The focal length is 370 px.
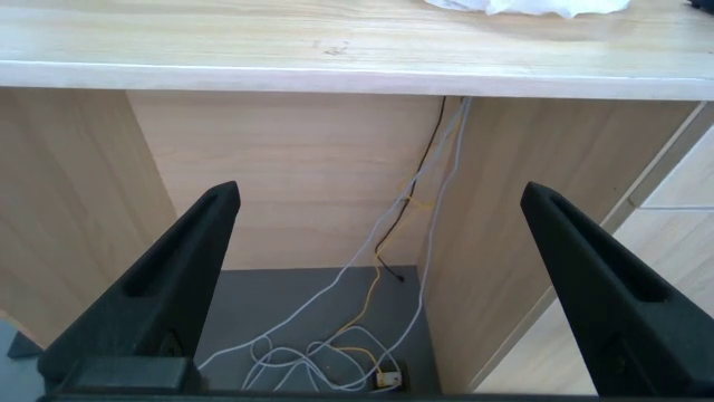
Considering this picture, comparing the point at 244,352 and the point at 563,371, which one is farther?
the point at 244,352

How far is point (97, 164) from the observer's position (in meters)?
0.647

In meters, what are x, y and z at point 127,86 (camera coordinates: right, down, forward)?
(-0.180, -0.098, 0.292)

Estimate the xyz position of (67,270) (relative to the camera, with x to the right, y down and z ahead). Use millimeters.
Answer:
(-446, 95, 573)

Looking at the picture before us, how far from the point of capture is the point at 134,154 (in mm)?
770

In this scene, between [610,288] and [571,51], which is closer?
[610,288]

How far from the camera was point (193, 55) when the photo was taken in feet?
0.960

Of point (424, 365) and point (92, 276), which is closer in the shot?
point (92, 276)

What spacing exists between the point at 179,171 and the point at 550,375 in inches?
37.06

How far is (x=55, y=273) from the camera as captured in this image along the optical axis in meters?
0.551

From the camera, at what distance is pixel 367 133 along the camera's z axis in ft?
2.765

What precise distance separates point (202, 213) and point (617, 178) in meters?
0.476

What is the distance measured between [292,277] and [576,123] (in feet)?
2.961

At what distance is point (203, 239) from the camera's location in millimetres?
101

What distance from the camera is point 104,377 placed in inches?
2.49

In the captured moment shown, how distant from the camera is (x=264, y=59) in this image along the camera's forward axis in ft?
0.964

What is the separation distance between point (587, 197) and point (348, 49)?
1.203 feet

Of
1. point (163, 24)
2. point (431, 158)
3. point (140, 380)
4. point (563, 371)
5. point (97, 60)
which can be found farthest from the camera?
point (431, 158)

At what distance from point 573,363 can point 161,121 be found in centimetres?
97.5

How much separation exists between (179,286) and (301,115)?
75.1cm

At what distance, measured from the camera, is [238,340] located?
3.435 feet

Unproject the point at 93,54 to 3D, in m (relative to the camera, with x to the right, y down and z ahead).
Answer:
(-0.202, -0.121, 0.285)

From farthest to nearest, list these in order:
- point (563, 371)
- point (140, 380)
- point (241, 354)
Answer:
point (241, 354) → point (563, 371) → point (140, 380)
